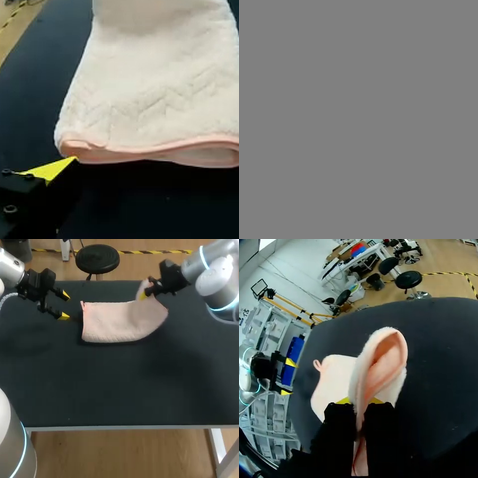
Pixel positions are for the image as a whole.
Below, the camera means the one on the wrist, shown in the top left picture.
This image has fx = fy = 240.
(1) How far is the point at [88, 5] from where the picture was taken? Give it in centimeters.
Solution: Approximately 40.8 cm
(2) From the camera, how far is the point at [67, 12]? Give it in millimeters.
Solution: Approximately 410 mm
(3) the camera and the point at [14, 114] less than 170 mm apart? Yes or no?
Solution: No
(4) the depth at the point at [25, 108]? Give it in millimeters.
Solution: Approximately 297 mm
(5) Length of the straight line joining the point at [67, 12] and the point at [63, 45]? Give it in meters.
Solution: Approximately 0.105 m
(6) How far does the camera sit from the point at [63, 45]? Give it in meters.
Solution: Approximately 0.351 m
